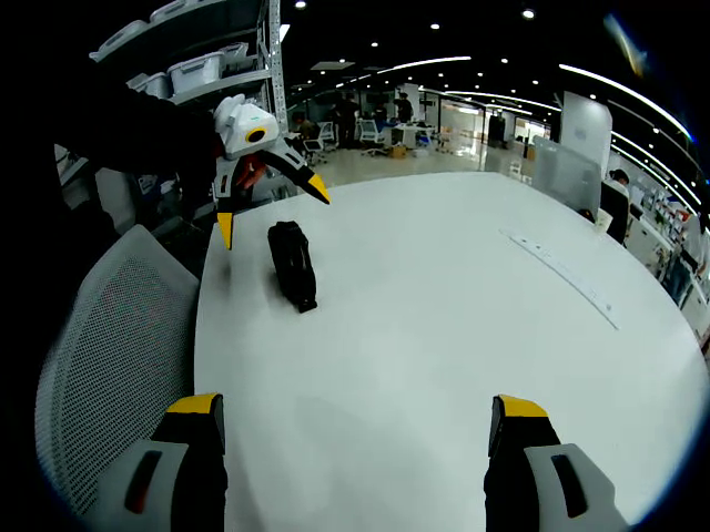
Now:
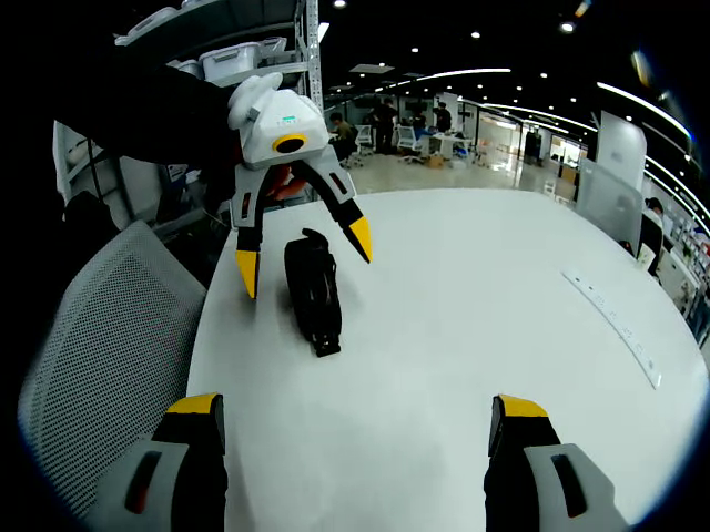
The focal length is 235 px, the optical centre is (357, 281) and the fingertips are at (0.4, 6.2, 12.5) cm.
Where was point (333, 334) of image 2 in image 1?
[310, 294]
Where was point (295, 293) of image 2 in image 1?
[278, 262]
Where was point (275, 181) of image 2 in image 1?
[242, 172]
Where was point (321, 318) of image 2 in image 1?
[298, 282]
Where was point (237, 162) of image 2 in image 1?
[219, 155]
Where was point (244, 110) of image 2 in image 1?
[225, 118]
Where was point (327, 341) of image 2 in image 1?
[306, 299]
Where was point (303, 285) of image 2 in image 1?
[284, 255]
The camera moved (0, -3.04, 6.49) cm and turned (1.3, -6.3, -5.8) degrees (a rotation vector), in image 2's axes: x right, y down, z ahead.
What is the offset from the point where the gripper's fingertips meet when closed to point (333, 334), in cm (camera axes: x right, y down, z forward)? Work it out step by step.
Match in image 1: (310, 294)
Lens distortion: small
With the camera's turn undone = (310, 294) rotated by (-1.3, 6.3, 5.8) degrees = (335, 296)
Parallax in y = 296 − 334 = -38 px
Pixels from centre = 296 − 281 = 15 px
Depth = (focal length × move down − pixels from centre × move ahead) / parallax = (235 × (-3.04) − 15 × 6.49) / (-38) = (-714.4 − 97.35) / (-38) = -811.75 / (-38) = 21.4 cm
Right of the camera = (x − centre x) × depth / focal length = (333 − 357) × 21.4 / 235 = -2.2 cm
Down from the camera = (y − centre y) × depth / focal length = (334 − 281) × 21.4 / 235 = 4.8 cm
Offset = (right, down, depth) − fingertips = (-2.2, 4.8, 21.4) − (0.4, 6.2, 12.5) = (-2.6, -1.4, 8.9) cm
Is that point where the fingertips would close? no
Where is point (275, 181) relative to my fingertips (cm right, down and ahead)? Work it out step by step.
Match in image 1: (242, 172)
Lens distortion: too large to triangulate
Estimated depth ≈ 22.6 cm
Right of the camera ≈ -8.8 cm
Down from the camera ≈ -10.8 cm
Offset = (right, down, depth) − fingertips = (-8.8, -10.8, 22.6) − (0.4, 6.2, 12.5) = (-9.2, -17.0, 10.1) cm
Is that point where the fingertips would close? no
